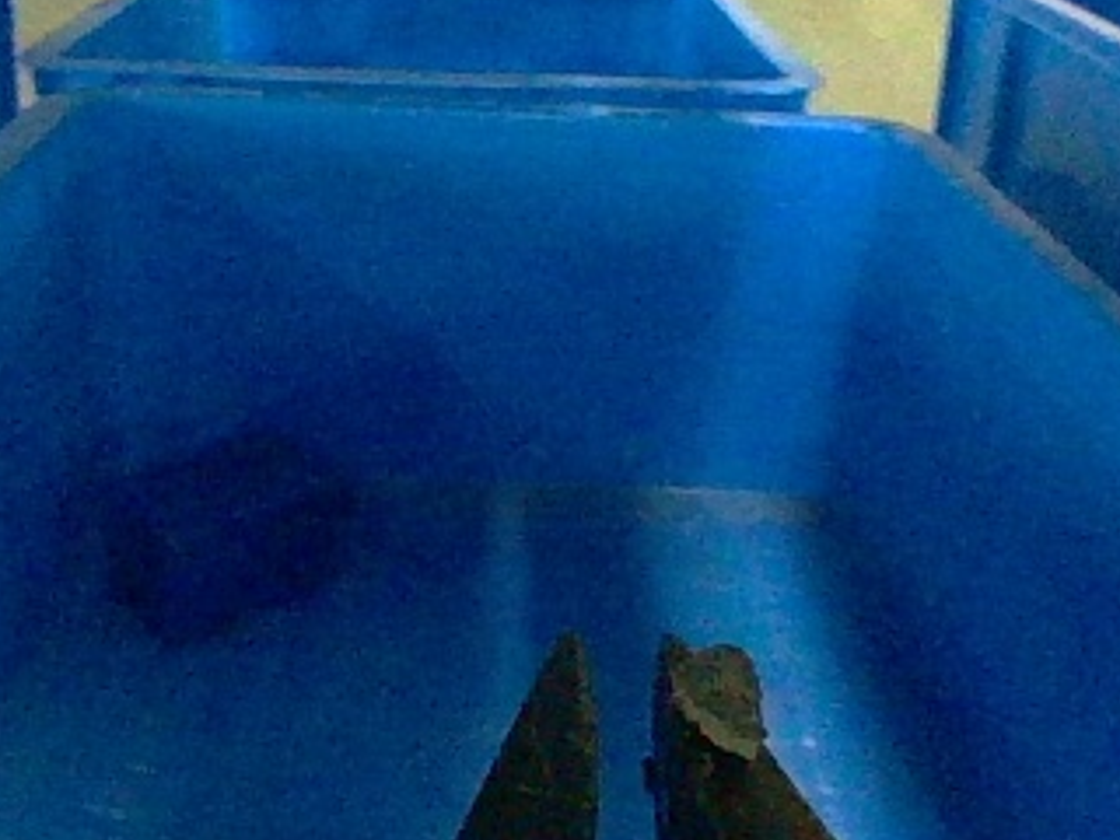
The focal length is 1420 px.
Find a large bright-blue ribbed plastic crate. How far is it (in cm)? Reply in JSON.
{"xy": [428, 22], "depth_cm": 93.9}
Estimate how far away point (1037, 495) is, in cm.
37.4
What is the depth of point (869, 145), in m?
0.511
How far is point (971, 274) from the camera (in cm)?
43.3
